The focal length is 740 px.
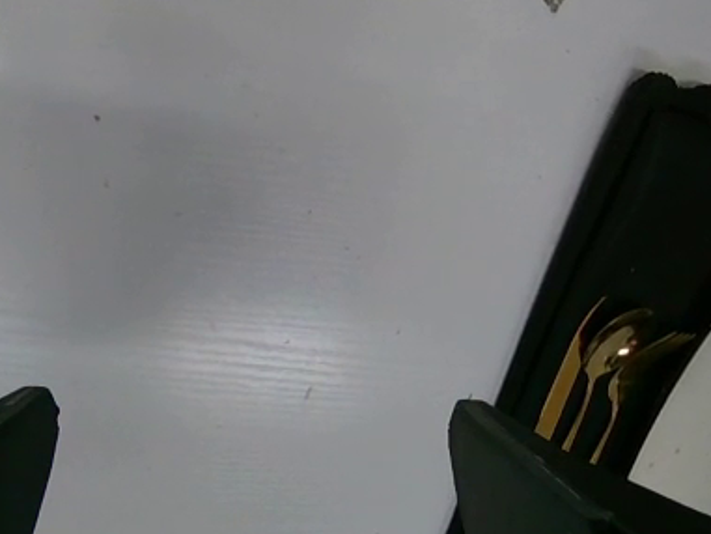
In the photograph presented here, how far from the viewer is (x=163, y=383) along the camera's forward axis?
0.307 metres

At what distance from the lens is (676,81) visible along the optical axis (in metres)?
0.377

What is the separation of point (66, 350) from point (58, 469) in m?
0.058

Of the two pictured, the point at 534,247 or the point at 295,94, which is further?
the point at 534,247

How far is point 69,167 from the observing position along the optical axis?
0.259m

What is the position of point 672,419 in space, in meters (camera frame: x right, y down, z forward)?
(0.188, 0.091, 0.450)

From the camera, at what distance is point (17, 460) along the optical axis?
0.122 meters

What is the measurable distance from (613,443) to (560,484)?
14.88 inches

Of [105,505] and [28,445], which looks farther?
[105,505]

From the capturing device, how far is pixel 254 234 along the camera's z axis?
303 millimetres

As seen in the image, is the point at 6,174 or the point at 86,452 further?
the point at 86,452

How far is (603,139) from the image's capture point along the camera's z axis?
0.370m

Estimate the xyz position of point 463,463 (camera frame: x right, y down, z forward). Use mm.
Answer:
(20, 38, 140)

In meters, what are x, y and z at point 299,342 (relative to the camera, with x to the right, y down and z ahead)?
(-0.026, 0.034, 0.331)

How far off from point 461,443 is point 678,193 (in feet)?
0.942

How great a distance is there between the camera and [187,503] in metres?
0.335

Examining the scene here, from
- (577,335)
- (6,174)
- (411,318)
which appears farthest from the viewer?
(577,335)

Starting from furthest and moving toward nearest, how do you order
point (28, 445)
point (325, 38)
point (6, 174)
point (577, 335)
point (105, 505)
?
1. point (577, 335)
2. point (105, 505)
3. point (325, 38)
4. point (6, 174)
5. point (28, 445)

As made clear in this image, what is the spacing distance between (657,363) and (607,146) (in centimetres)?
13.9

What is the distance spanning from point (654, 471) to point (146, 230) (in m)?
0.352

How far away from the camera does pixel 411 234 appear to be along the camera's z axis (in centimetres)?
33.8

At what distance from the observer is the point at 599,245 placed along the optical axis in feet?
1.227

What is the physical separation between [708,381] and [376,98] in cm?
28.1
